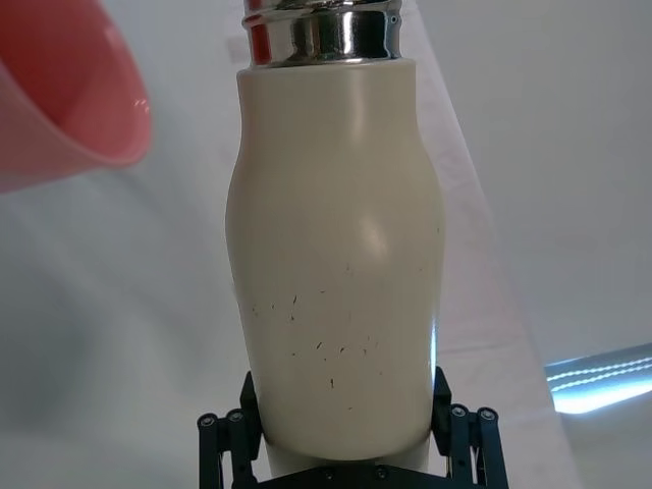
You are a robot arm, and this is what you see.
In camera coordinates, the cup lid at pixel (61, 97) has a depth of 14.6 cm.
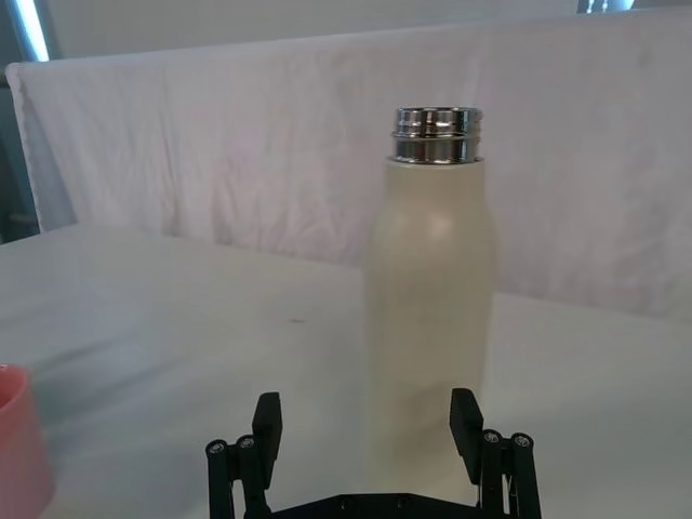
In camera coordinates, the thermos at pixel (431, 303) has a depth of 19.1 cm.
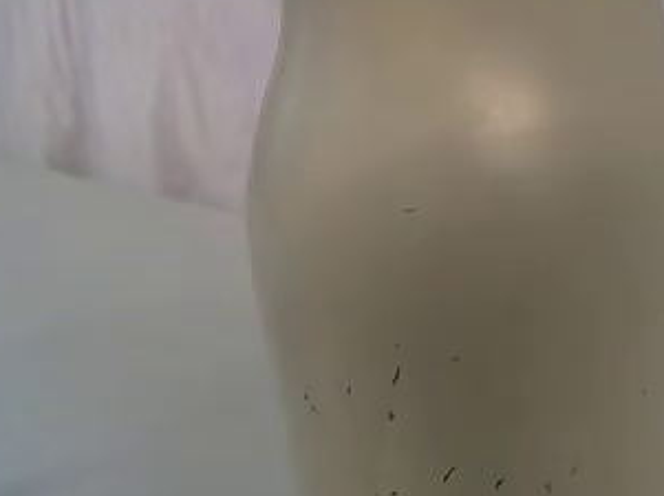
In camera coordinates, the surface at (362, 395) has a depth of 11.4 cm.
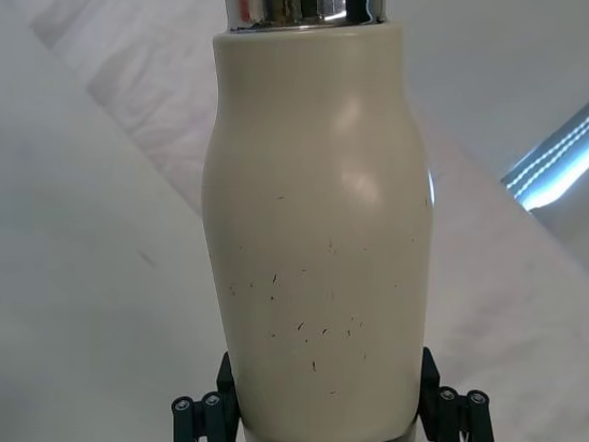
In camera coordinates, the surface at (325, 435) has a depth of 12.8 cm.
